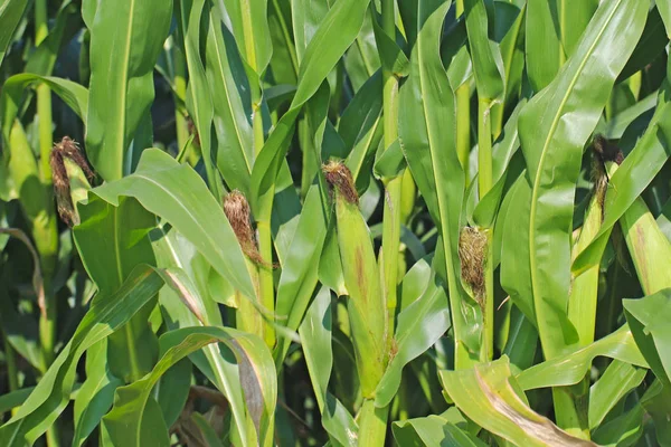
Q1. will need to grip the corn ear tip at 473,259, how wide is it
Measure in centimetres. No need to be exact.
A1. 3 centimetres

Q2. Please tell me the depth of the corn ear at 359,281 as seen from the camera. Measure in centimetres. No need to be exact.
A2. 146 centimetres

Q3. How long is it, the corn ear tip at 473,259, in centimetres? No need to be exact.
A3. 8 centimetres

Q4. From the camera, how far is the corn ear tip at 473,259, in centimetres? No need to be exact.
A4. 145 centimetres

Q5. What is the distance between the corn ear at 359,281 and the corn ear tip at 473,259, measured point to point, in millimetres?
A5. 125 millimetres

